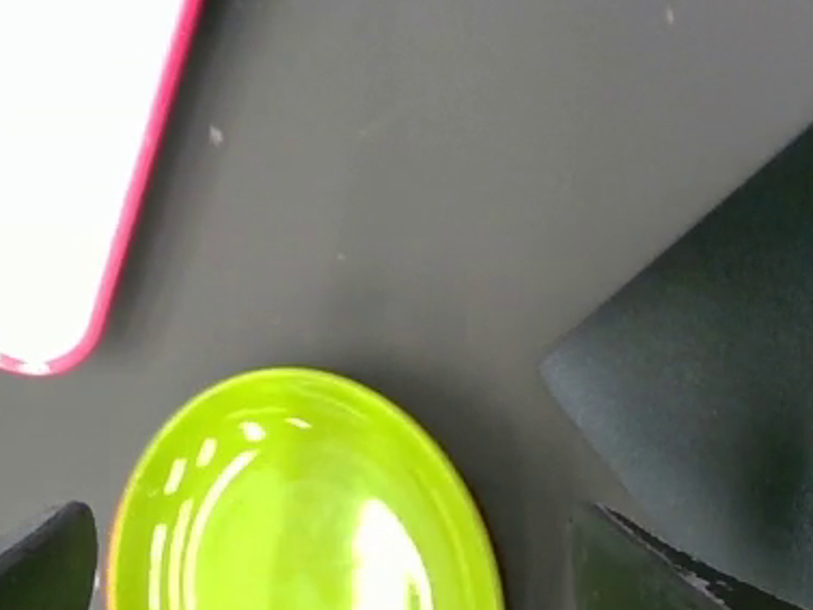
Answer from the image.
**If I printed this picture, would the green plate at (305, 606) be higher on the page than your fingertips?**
No.

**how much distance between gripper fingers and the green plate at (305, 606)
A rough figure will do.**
Around 144 mm.

